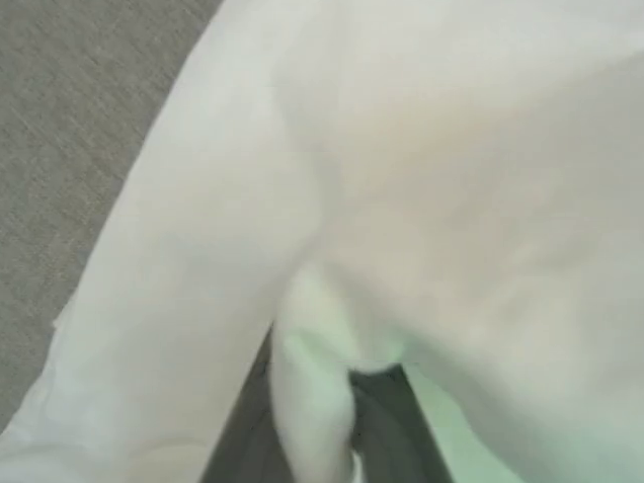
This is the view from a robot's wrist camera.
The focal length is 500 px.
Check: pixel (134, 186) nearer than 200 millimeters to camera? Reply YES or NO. YES
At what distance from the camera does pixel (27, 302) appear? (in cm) 13.0
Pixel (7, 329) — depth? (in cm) 13.1
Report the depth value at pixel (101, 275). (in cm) 12.9
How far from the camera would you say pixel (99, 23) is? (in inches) 4.9
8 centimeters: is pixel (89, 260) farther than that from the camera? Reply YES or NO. YES
